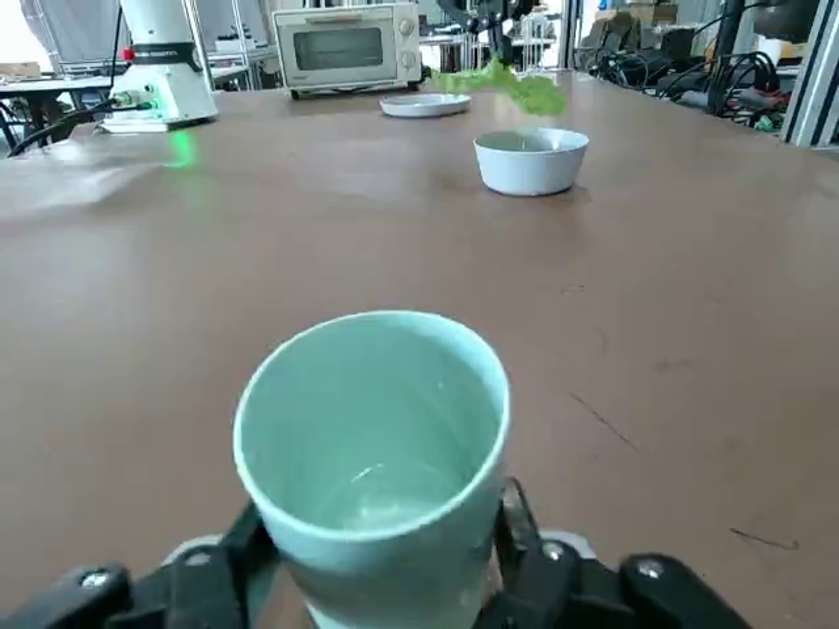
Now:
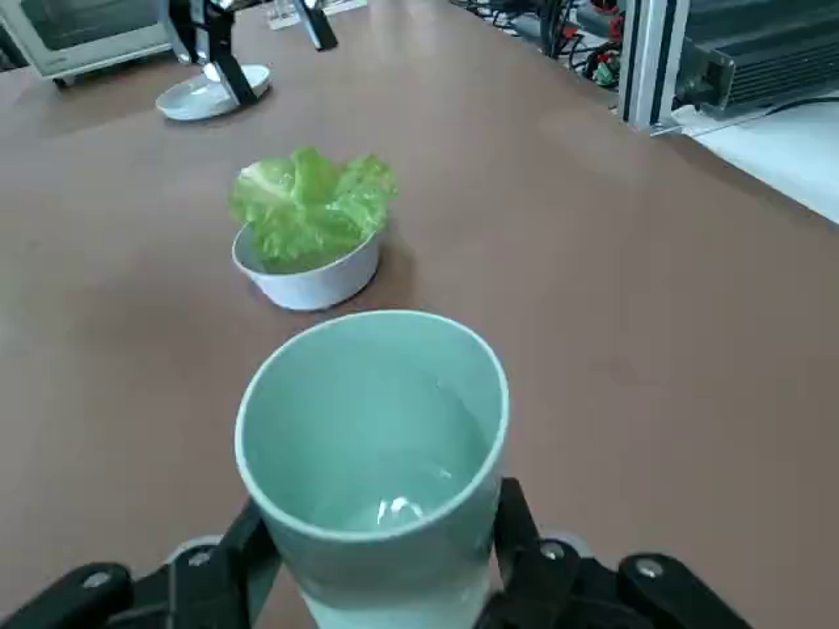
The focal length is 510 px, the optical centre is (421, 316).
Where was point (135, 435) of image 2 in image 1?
[389, 229]
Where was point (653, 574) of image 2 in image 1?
on the gripper
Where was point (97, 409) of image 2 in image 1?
[357, 218]
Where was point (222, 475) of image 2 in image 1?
[460, 248]
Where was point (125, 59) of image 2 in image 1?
[353, 85]
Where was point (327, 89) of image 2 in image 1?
[517, 114]
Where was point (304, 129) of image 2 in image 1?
[501, 128]
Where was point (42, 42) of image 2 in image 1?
[296, 62]
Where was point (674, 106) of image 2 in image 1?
[833, 139]
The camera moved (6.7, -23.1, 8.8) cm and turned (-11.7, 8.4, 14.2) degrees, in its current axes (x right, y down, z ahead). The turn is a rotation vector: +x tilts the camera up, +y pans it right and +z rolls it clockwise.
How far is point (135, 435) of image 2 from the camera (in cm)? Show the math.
Same point in image 1: (389, 229)
Lens distortion: small
With the camera's turn undone = (389, 229) rotated by (11.7, -8.4, -14.2) degrees = (273, 135)
Parallax in y = 135 - 435 = -300 px
Pixels from centre = 135 - 316 = -181 px
Depth = (focal length * move down - pixels from centre * move ahead) / parallax = (510 * (-23.1) - (-181) * 8.8) / (-300) = (-11781 - (-1592.8)) / (-300) = -10188.2 / (-300) = 34.0 cm
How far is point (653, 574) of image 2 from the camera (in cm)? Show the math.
Same point in image 1: it moves with the camera, so can't triangulate
Estimated depth ≈ 9.4 cm
